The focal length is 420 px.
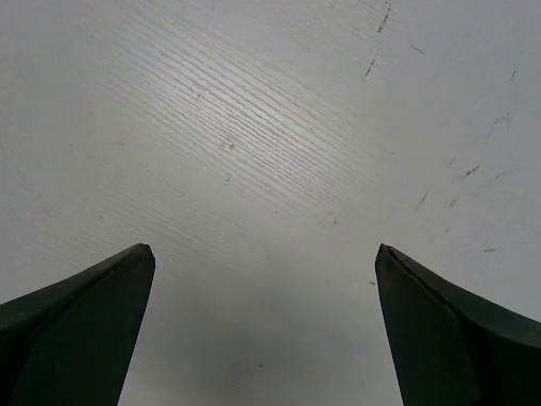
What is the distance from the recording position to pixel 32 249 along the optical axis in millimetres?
286

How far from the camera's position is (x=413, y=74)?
0.300 metres

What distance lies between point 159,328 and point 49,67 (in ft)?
0.638

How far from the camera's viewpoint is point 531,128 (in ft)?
1.003

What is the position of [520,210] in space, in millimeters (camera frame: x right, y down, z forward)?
(188, 6, 305)

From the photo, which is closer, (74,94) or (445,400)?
(445,400)

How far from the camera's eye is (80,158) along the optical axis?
0.287 meters

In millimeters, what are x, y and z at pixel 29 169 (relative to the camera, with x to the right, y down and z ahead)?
(-164, -23, 285)

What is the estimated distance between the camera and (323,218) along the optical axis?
297 millimetres

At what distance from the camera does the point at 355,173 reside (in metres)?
0.298

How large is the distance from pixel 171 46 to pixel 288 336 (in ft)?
0.721

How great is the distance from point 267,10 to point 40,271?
24.0 cm

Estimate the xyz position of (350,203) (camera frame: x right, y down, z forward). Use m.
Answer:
(0.057, 0.000, 0.298)

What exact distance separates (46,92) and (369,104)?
0.735 ft

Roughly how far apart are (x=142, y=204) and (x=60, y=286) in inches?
7.51

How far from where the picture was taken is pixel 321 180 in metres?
0.297

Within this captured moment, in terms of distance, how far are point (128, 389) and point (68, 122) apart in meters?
0.189

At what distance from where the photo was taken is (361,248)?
299 mm

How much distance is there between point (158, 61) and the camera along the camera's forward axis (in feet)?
0.952

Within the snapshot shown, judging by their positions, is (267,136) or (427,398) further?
(267,136)
